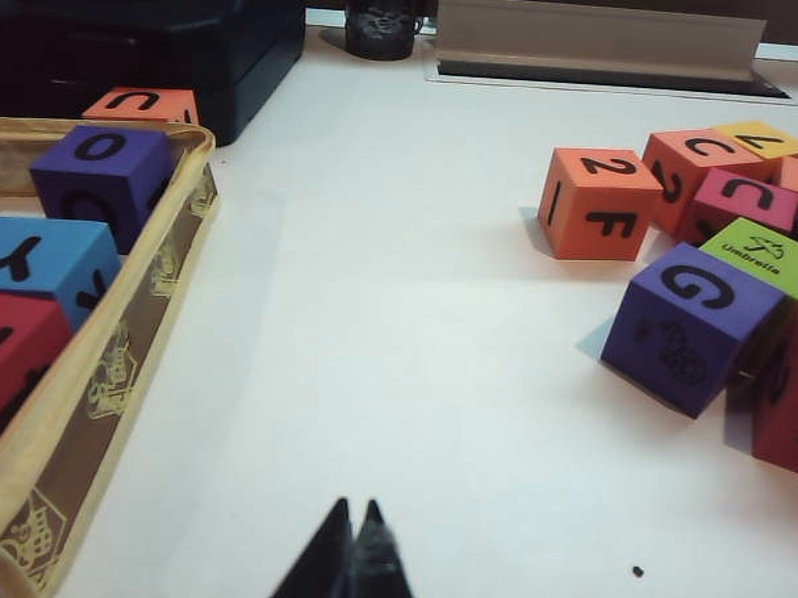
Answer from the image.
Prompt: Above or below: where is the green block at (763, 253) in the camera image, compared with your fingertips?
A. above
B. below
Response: A.

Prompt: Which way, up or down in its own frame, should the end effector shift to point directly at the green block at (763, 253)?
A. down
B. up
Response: A.

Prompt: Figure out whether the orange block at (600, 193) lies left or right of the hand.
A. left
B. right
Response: B.

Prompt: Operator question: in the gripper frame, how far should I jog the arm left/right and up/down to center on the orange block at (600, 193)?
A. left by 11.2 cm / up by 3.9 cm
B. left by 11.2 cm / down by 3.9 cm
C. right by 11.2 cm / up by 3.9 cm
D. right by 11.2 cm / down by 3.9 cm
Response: D.

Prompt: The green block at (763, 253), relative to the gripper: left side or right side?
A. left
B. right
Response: B.

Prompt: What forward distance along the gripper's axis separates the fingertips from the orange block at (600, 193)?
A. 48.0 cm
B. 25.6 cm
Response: B.

